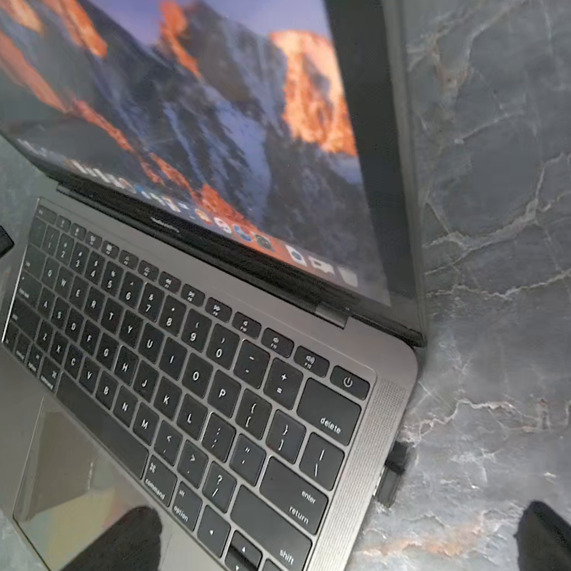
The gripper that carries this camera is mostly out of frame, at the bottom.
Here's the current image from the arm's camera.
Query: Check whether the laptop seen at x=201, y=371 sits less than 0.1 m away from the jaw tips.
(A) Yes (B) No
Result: B
